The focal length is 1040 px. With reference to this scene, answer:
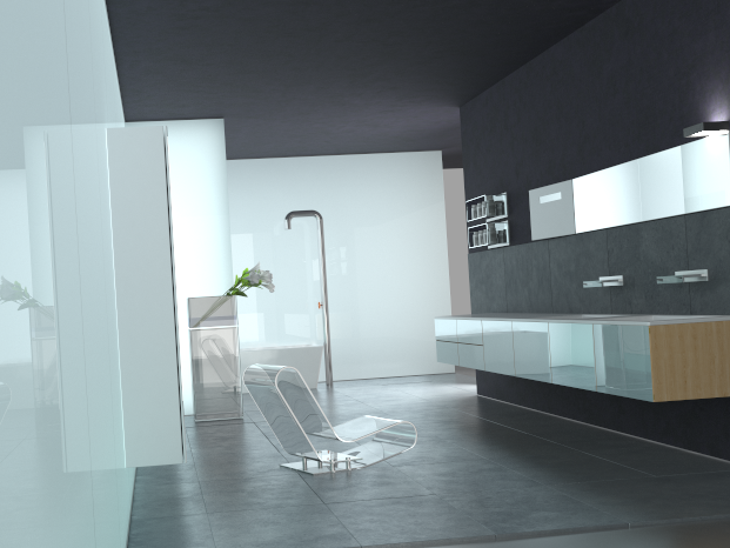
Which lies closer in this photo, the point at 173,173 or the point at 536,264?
the point at 536,264

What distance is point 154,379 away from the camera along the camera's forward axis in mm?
6694

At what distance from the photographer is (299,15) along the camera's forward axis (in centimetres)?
886

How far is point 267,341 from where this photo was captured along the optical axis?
17154 millimetres

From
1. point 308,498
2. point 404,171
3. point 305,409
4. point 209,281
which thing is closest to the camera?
point 308,498

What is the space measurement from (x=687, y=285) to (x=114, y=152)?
453 centimetres

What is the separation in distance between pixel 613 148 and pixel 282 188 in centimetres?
854

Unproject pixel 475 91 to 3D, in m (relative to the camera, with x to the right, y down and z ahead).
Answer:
(1.33, -2.22, 12.85)

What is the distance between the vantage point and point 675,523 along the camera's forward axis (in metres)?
6.08

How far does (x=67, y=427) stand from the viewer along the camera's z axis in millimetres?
2732

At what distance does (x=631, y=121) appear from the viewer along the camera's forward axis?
916cm

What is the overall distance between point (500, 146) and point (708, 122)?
16.0 ft

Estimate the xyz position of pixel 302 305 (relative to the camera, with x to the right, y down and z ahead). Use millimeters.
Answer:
(-1039, 518, 17305)

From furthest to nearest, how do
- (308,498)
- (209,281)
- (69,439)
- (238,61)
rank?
(209,281)
(238,61)
(308,498)
(69,439)

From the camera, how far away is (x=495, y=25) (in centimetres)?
973

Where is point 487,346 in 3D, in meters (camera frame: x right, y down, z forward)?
(1.26, 0.75, 10.93)

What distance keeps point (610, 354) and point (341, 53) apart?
4174mm

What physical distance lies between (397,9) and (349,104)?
4.16 metres

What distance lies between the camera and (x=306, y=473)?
8.24 metres

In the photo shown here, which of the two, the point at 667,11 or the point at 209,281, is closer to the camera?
the point at 667,11

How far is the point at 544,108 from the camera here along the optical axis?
36.3 feet

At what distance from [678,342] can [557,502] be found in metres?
1.55

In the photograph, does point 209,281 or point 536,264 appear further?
point 209,281
